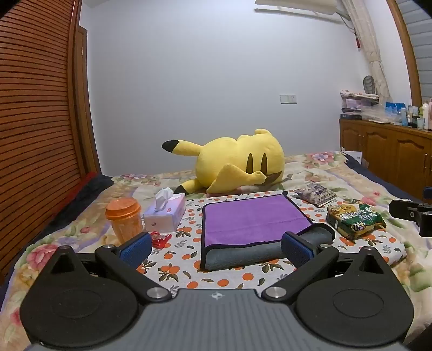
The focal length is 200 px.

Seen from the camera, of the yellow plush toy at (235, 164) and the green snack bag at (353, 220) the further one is the yellow plush toy.
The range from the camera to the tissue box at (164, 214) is 520 millimetres.
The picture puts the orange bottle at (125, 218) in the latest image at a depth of 373 millimetres.
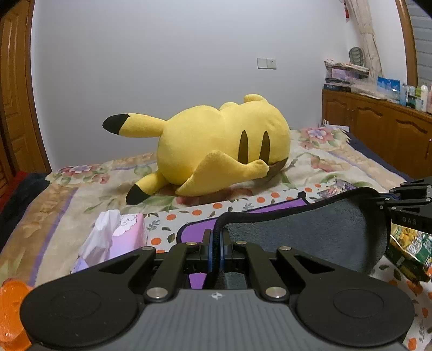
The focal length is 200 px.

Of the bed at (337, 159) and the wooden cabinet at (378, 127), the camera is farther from the wooden cabinet.
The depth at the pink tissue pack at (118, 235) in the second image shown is 279 millimetres.
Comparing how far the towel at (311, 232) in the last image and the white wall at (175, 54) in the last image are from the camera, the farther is the white wall.
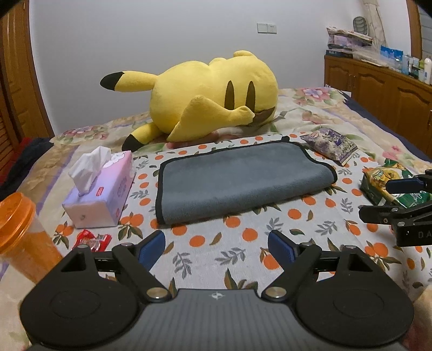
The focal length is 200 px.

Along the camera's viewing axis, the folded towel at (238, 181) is 323 millimetres out.
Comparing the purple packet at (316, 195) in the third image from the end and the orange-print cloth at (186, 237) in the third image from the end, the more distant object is the purple packet.
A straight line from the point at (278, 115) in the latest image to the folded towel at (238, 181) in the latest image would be 430 millimetres long.
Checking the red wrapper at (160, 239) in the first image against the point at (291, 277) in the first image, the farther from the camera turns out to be the red wrapper at (160, 239) in the first image.
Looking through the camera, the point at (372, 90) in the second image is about 1037 millimetres away.
